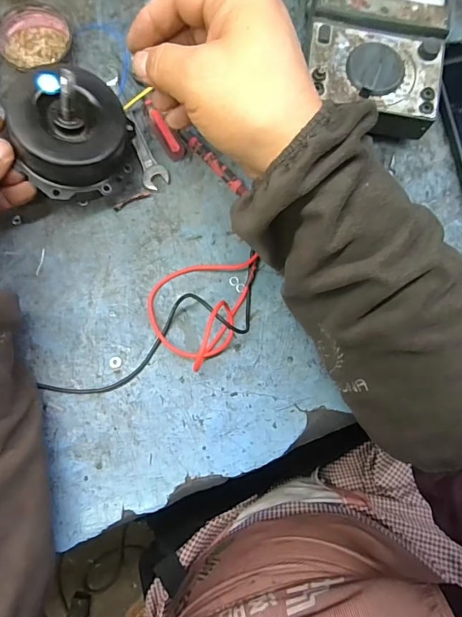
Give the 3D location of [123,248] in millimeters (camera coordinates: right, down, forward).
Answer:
(-90, -50, 338)

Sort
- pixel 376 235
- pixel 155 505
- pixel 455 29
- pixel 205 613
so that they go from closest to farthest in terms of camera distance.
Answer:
1. pixel 376 235
2. pixel 155 505
3. pixel 205 613
4. pixel 455 29

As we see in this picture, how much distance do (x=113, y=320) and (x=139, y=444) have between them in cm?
10.0

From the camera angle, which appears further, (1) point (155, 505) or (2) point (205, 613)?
(2) point (205, 613)

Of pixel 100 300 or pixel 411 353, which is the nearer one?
pixel 411 353

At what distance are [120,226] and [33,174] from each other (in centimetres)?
7.4

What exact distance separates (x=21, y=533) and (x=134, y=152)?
296 mm

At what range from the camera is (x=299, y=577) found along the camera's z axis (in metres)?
0.34

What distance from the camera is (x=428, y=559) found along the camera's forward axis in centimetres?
42.7

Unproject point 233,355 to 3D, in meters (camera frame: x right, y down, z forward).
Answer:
(0.002, 0.038, 0.326)

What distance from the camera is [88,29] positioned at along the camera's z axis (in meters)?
0.37

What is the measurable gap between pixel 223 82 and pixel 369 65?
6.77 inches

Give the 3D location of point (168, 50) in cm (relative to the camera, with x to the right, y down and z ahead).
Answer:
(-3.5, -14.3, 23.0)

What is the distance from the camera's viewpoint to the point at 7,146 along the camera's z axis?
28.7 cm

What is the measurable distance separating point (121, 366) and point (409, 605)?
255mm

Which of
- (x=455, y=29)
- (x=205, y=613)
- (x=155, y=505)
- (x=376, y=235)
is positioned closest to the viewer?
(x=376, y=235)

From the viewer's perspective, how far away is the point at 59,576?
1001 millimetres

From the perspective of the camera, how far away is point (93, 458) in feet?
1.00

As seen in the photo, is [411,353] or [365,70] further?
[365,70]

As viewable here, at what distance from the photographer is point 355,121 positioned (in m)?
0.21

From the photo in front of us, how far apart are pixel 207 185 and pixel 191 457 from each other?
0.22m

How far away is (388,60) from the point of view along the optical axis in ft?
1.07

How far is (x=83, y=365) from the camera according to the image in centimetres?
31.9
